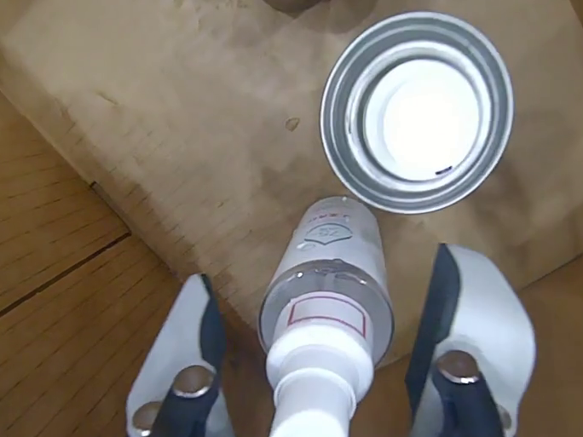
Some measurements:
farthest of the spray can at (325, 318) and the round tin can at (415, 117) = round tin can
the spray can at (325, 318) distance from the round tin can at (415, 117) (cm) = 7.3
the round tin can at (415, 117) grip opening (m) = 0.060
